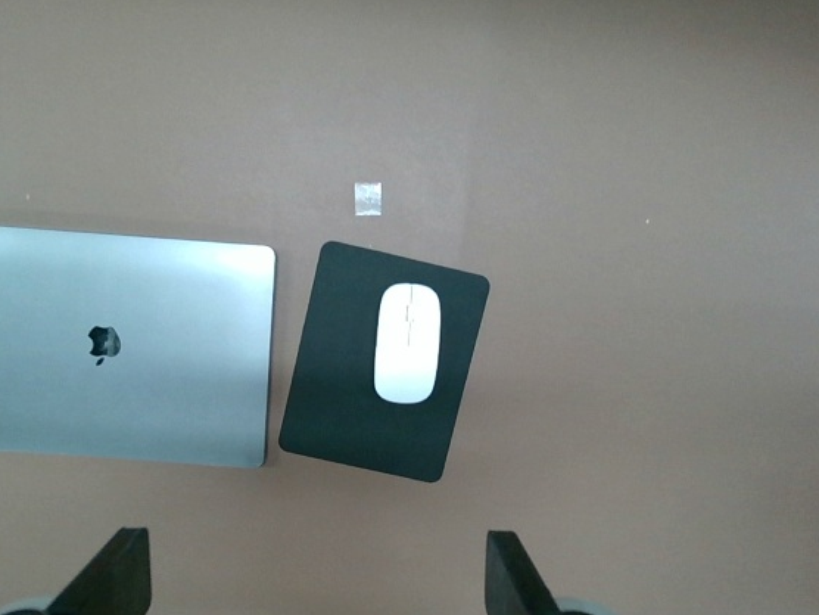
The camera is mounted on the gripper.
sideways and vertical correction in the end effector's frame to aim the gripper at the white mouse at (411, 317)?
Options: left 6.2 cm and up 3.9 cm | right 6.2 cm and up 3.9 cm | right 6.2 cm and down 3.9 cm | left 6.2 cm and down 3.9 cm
right 6.2 cm and up 3.9 cm
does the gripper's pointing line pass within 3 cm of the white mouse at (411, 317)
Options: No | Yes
No
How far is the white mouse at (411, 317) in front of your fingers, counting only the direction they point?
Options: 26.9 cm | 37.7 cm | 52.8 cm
37.7 cm
